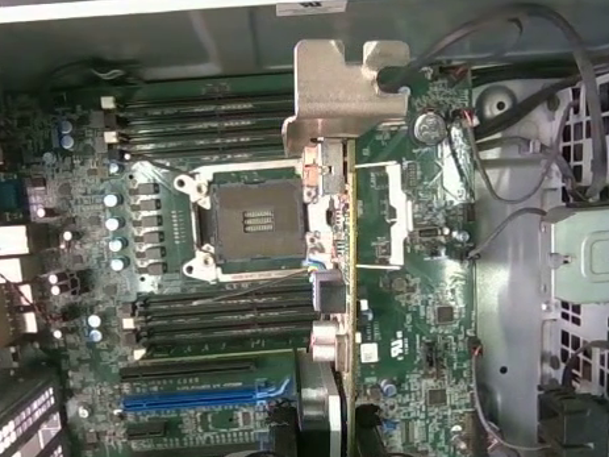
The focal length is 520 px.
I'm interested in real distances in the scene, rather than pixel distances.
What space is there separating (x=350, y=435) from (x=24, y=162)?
0.291 metres

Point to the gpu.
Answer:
(333, 343)

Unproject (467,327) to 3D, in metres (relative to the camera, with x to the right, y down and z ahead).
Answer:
(0.111, 0.068, 0.351)

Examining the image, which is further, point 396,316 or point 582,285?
point 396,316

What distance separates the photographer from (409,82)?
0.339 m

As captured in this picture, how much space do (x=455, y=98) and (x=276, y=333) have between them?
0.629ft

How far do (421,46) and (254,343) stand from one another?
0.678 feet

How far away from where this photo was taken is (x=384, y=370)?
34.9cm

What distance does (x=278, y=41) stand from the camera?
273 millimetres

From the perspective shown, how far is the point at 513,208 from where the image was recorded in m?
0.355

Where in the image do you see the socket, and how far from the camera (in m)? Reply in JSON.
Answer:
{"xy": [251, 217], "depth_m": 0.336}

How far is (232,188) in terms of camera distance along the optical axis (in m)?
0.334

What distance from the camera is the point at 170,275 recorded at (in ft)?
1.107

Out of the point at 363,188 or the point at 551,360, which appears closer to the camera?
the point at 363,188

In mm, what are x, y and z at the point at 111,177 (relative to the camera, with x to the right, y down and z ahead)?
(-123, -32, 332)

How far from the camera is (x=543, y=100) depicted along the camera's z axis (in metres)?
0.362

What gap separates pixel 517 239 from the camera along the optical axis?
0.364 metres

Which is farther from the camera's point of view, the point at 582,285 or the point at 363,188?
the point at 363,188

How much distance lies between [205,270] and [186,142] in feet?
0.270
